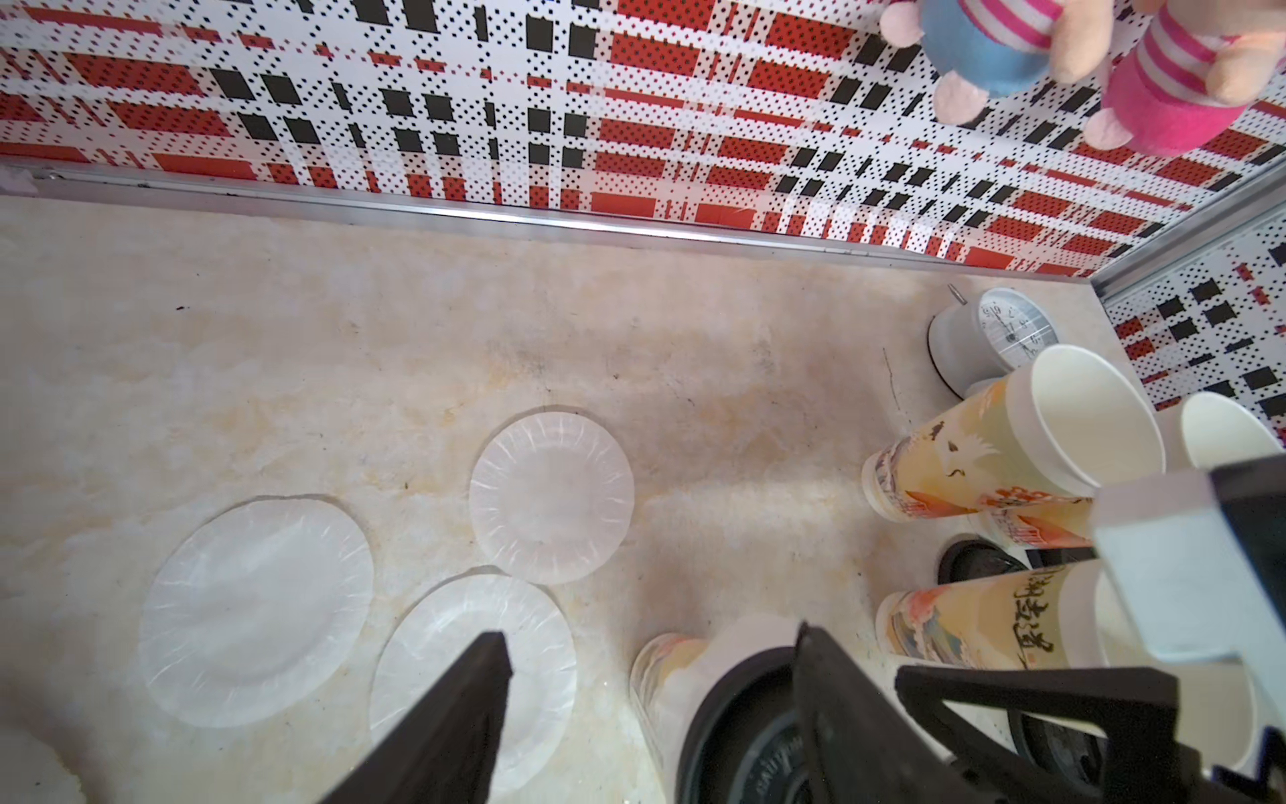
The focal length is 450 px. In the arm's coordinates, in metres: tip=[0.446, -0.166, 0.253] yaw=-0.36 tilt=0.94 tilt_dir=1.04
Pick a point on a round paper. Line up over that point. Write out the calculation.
Round paper: at (256, 604)
Where the gripper would land: (569, 638)
Error right in the image ≈ -0.189 m
Error up in the image ≈ 0.019 m
Image right, in the arm's axes = (cos(yaw), sin(yaw)) = (cos(-0.36), sin(-0.36)) = (0.936, -0.352)
Image up, in the arm's axes = (-sin(yaw), cos(yaw)) = (0.352, 0.936)
Move = error right × image right + error up × image up = -0.189 × (0.936, -0.352) + 0.019 × (0.352, 0.936) = (-0.170, 0.084) m
New position = tip + move = (0.446, -0.166) + (-0.170, 0.084) = (0.276, -0.082) m
Distance to move = √((-0.170)² + 0.084²) = 0.190 m
Lined up before the move (within 0.02 m)? 0.190 ≥ 0.02, so no
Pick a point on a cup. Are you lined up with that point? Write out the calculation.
Cup: at (1029, 459)
Where the gripper would land: (569, 638)
Error right in the image ≈ 0.242 m
Error up in the image ≈ 0.086 m
Image right, in the arm's axes = (cos(yaw), sin(yaw)) = (cos(-0.36), sin(-0.36)) = (0.936, -0.352)
Image up, in the arm's axes = (-sin(yaw), cos(yaw)) = (0.352, 0.936)
Move = error right × image right + error up × image up = 0.242 × (0.936, -0.352) + 0.086 × (0.352, 0.936) = (0.257, -0.005) m
New position = tip + move = (0.446, -0.166) + (0.257, -0.005) = (0.703, -0.171) m
Distance to move = √(0.257² + (-0.005)²) = 0.257 m
Lined up (within 0.02 m)? 0.257 ≥ 0.02, so no
